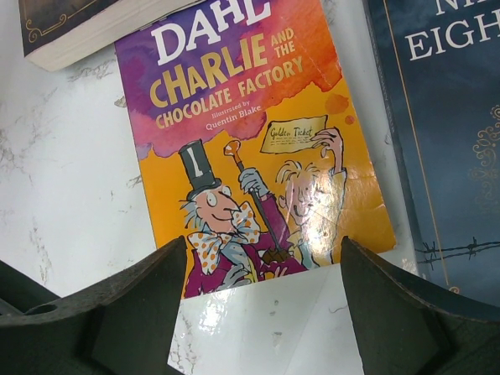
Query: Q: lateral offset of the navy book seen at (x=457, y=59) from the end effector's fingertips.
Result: Right by 3.7 inches.
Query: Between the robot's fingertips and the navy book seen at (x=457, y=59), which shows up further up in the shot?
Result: The navy book seen at (x=457, y=59).
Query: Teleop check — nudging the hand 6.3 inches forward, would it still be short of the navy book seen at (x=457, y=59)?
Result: No.
